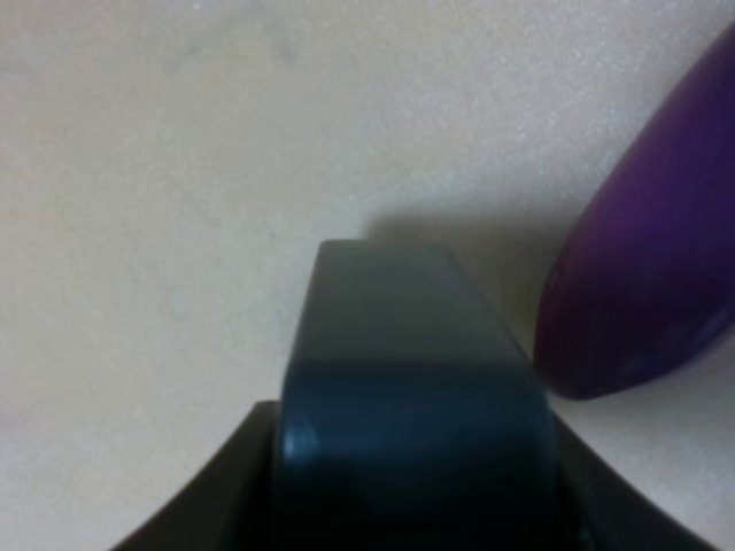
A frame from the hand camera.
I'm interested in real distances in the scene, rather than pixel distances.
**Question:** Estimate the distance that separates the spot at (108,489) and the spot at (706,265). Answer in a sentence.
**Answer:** Taking depth into account, the spot at (108,489) and the spot at (706,265) are 0.154 m apart.

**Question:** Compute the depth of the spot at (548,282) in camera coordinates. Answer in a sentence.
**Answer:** The distance between the lens and the spot at (548,282) is 0.154 m.

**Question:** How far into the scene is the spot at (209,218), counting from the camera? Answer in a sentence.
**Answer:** The camera's distance to the spot at (209,218) comes out to 0.186 m.

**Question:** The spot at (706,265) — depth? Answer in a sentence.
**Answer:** Relative to the camera, the spot at (706,265) sits at a depth of 0.132 m.

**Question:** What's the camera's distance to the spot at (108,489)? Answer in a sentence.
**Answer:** The estimated depth of the spot at (108,489) from the camera is 0.186 m.

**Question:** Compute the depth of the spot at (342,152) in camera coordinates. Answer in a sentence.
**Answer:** The range from the camera to the spot at (342,152) is 0.185 m.

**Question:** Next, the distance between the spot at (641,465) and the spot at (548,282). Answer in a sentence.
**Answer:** The distance separating the spot at (641,465) and the spot at (548,282) is roughly 0.064 m.

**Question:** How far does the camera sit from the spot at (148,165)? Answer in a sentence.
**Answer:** Measured from the camera, the spot at (148,165) is 0.187 m away.

